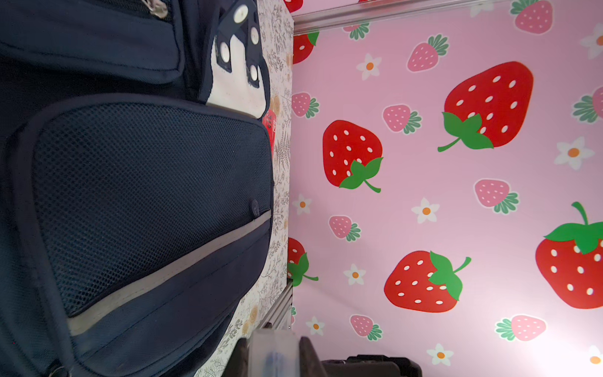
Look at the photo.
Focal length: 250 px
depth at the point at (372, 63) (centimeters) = 71.9
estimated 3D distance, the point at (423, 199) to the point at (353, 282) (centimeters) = 29.9
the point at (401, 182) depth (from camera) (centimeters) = 71.3
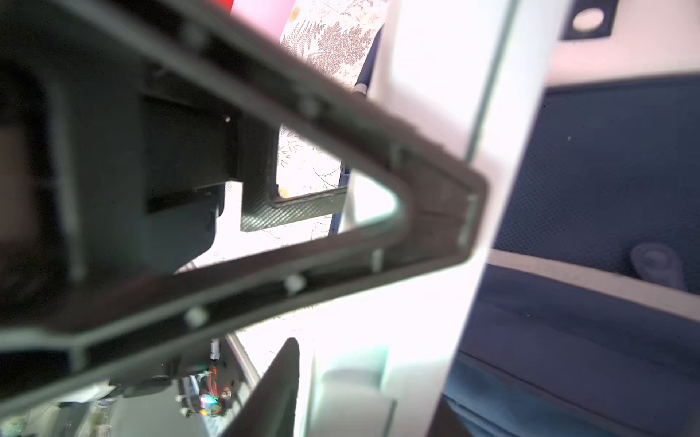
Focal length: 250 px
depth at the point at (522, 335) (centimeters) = 12.2
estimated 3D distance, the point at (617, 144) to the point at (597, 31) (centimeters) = 7.6
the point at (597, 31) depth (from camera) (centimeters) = 14.5
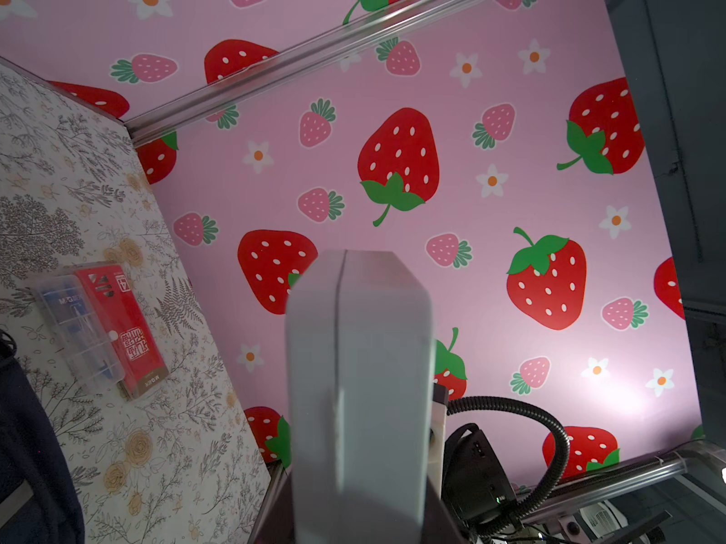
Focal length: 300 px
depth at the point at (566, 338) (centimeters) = 66.1
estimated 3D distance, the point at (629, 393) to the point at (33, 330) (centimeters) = 101.6
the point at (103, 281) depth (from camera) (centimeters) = 39.3
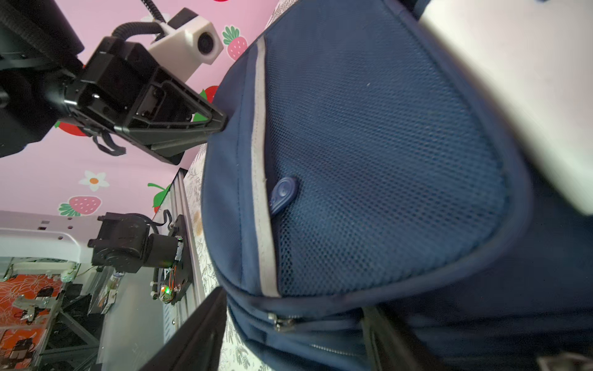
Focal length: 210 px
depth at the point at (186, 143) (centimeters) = 19.8
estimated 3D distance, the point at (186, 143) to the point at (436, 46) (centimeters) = 19.7
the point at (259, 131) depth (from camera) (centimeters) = 14.3
